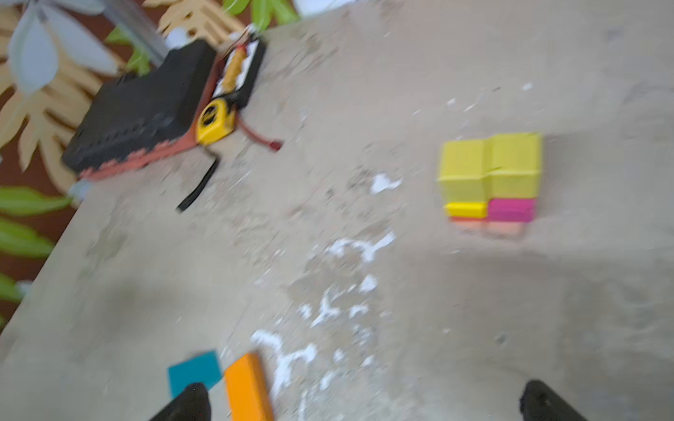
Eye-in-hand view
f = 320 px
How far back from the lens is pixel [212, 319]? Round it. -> 34 centimeters
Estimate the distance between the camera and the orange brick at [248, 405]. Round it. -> 26 centimeters
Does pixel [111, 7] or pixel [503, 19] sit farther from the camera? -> pixel [111, 7]
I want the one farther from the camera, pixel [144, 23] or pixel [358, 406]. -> pixel [144, 23]
